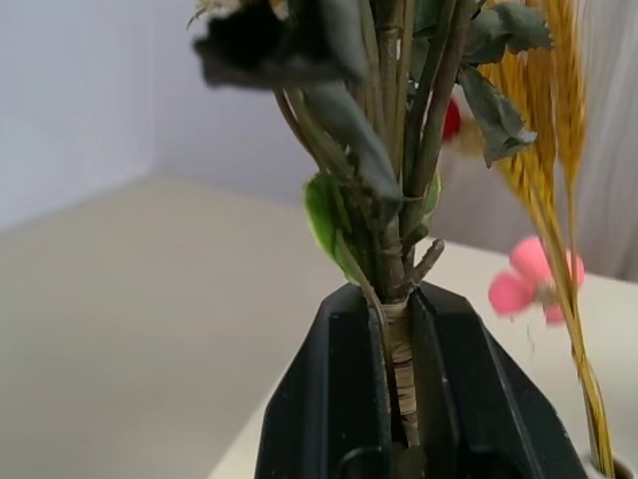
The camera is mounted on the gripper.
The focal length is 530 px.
Operator: What's the depth of the surface at (454, 337) in this frame?
Robot: ~7.7 cm
Operator: What depth would a depth sensor at the camera report for the surface at (273, 459)?
Robot: ~6.3 cm
Operator: Distance of the surface at (250, 59) relative to the surface at (537, 203)?
Robot: ~16.6 cm
Operator: Is the surface at (556, 81) less than 39 cm from the camera?
Robot: Yes
